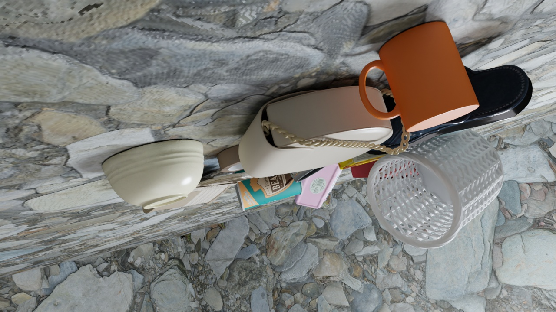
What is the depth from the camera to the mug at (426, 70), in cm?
44.1
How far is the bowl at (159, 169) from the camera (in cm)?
60.2
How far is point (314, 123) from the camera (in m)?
0.537
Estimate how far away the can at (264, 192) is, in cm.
93.2
